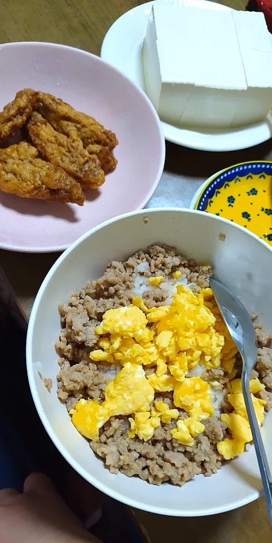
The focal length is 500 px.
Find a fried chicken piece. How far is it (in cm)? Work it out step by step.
Pixel: (74, 121)
Edge pixels: (37, 100), (115, 145)
Apparent size = sqrt((115 - 37)^2 + (145 - 100)^2) = 90 px
Physical size ≈ 7.3 cm
Depth = focal length * physical size / apparent size = 500 * 7.3 / 90 = 40.6 cm
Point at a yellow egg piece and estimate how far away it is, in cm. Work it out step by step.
Pixel: (128, 391)
Edge pixels: (110, 414), (143, 371)
Apparent size = sqrt((143 - 110)^2 + (414 - 371)^2) = 54 px
Physical size ≈ 3.4 cm
Depth = focal length * physical size / apparent size = 500 * 3.4 / 54 = 31.5 cm
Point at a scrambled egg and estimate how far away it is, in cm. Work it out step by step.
Pixel: (166, 369)
Edge pixels: (97, 338), (263, 413)
Apparent size = sqrt((263 - 97)^2 + (413 - 338)^2) = 182 px
Physical size ≈ 11.6 cm
Depth = focal length * physical size / apparent size = 500 * 11.6 / 182 = 31.9 cm
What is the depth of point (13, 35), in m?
0.452
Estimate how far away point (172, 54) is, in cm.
41.1
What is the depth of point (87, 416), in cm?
30.2
